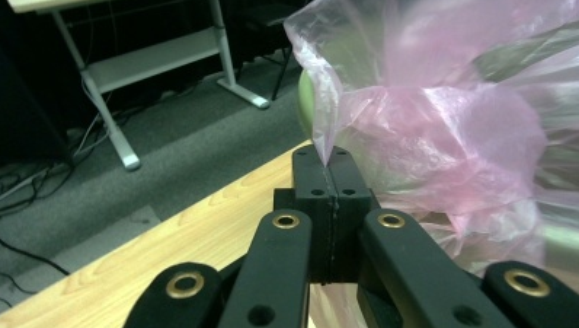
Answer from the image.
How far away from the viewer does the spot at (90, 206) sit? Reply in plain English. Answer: In camera coordinates, the spot at (90, 206) has a depth of 134 cm.
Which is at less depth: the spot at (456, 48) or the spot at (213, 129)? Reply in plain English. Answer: Of the spot at (456, 48) and the spot at (213, 129), the lower depth value goes to the spot at (456, 48).
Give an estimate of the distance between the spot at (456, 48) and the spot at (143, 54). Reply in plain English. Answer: Measured in 3D, the distance from the spot at (456, 48) to the spot at (143, 54) is 188 cm.
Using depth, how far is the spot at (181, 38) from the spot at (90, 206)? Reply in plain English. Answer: The Euclidean distance from the spot at (181, 38) to the spot at (90, 206) measures 104 cm.
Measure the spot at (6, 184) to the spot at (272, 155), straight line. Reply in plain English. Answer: The spot at (272, 155) lies at a distance from the spot at (6, 184) of about 124 cm.
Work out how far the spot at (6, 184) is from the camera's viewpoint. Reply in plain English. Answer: The depth of the spot at (6, 184) is 147 cm.
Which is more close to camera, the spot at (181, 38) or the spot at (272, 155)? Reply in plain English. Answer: In this photo, of the spot at (181, 38) and the spot at (272, 155), the one closer to the camera is the spot at (272, 155).
